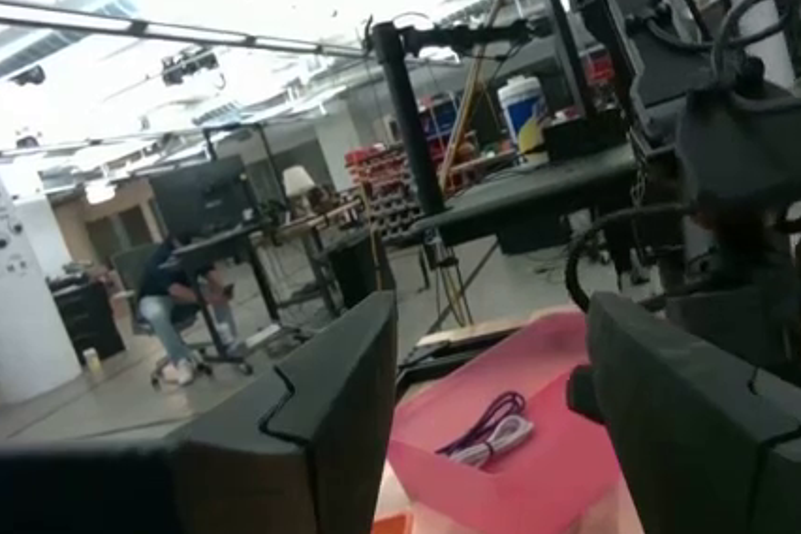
> I'm teleoperating. How do I nudge the gripper in its own frame to get to the pink bin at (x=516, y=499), in m?
right 0.042, down 0.278, forward 0.232
